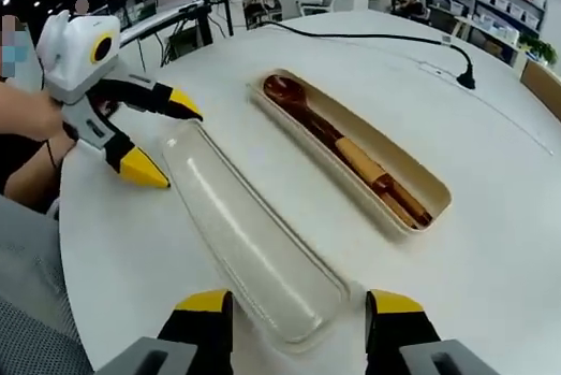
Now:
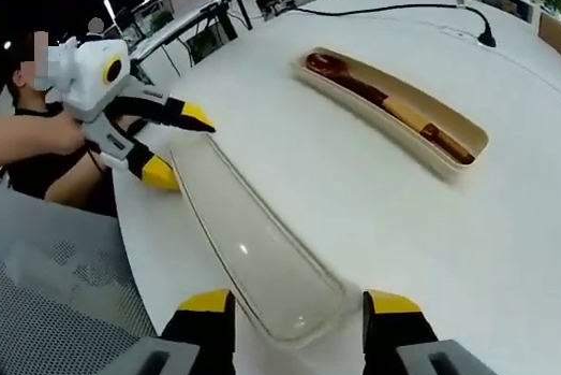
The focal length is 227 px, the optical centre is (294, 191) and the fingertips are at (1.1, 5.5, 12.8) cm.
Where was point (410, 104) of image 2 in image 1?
[367, 148]
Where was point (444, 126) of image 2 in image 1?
[403, 177]
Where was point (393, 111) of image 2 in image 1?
[345, 153]
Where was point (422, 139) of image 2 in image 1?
[371, 192]
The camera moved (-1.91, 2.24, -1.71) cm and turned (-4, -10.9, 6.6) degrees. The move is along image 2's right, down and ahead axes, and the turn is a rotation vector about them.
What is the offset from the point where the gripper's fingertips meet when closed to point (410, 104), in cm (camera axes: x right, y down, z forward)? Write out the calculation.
Match in image 1: (367, 148)
Lens distortion: too large to triangulate
Depth ≈ 17.5 cm
Right of the camera ≈ 10.4 cm
Down from the camera ≈ -7.8 cm
Offset = (right, down, depth) - fingertips = (10.4, -7.8, 17.5) - (1.1, 5.5, 12.8) = (9.3, -13.3, 4.7) cm
Between the fingers? no
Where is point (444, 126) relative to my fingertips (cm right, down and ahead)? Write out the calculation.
Match in image 1: (403, 177)
Lens distortion: too large to triangulate
Depth ≈ 15.2 cm
Right of the camera ≈ 12.4 cm
Down from the camera ≈ -5.3 cm
Offset = (right, down, depth) - fingertips = (12.4, -5.3, 15.2) - (1.1, 5.5, 12.8) = (11.3, -10.8, 2.4) cm
Between the fingers? no
